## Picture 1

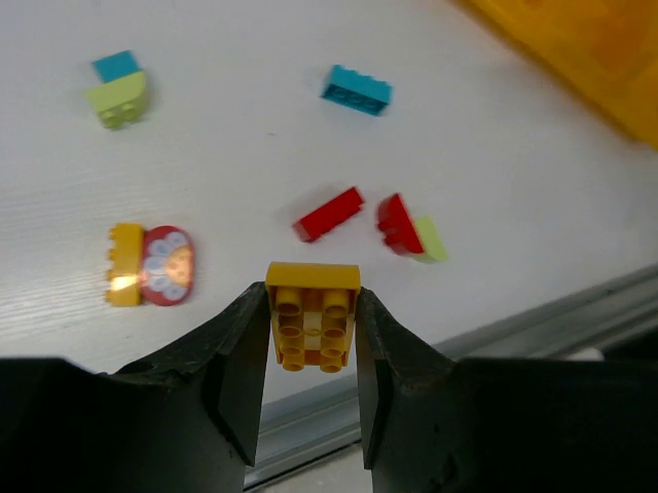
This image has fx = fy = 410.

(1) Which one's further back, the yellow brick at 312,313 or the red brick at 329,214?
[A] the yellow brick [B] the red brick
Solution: B
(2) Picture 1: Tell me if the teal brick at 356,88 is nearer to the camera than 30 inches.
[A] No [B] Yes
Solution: B
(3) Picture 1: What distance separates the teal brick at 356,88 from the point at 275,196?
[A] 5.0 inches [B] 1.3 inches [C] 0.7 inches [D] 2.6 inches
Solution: A
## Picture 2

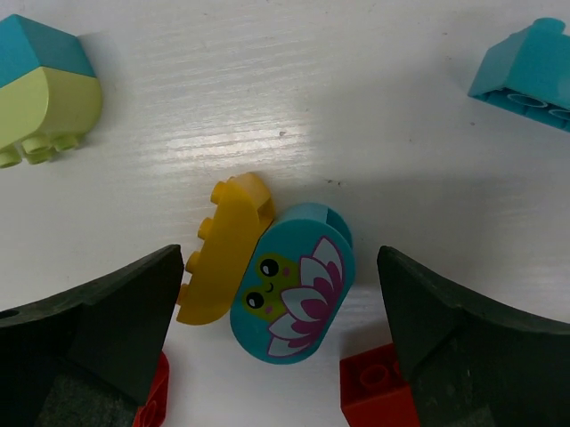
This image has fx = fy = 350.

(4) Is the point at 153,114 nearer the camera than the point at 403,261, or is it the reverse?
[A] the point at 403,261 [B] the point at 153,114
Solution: A
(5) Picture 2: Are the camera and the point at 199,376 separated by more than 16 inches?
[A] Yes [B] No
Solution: B
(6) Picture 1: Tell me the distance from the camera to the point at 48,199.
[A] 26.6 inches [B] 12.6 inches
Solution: B
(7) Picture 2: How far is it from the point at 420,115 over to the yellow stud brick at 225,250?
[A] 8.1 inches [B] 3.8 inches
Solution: B
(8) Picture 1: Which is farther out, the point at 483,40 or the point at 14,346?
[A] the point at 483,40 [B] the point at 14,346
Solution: A
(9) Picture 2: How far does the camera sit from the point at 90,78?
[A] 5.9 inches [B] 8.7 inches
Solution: A
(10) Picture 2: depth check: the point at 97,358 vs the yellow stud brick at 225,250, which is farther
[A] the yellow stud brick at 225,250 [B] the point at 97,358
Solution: A
